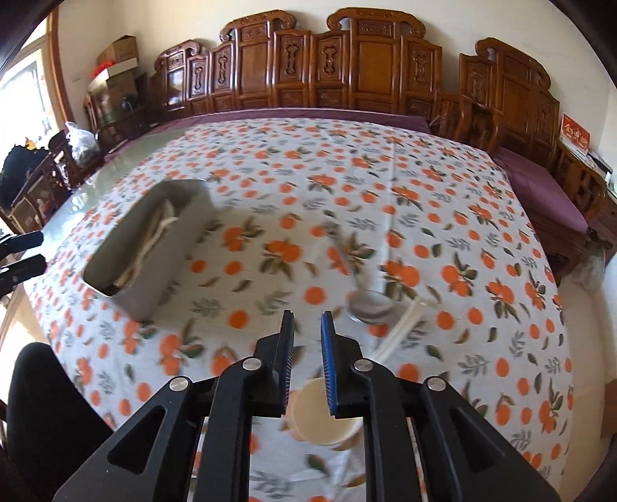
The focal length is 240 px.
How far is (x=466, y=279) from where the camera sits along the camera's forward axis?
0.773 ft

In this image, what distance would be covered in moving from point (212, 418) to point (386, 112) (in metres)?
1.344

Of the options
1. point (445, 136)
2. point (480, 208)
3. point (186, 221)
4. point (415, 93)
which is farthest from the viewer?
point (415, 93)

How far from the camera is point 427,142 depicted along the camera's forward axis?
0.499 metres

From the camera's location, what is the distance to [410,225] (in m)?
0.298

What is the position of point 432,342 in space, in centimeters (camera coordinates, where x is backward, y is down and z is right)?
(-19.5, 7.8, 11.9)

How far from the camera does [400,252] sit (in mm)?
268

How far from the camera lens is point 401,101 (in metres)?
0.952

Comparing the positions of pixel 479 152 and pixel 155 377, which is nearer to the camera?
pixel 155 377

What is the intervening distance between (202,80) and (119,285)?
64.75 inches

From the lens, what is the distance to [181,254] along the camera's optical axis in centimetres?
26.7

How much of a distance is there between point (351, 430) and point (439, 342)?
0.384ft

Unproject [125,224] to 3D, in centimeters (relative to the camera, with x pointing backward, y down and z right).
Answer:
(-27.5, -5.4, -27.0)

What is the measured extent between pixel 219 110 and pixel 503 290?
1.692 metres

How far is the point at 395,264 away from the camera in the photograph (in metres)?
0.256

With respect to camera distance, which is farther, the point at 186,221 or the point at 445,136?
the point at 445,136

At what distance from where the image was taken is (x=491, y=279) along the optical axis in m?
0.231

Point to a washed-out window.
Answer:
[26,96]
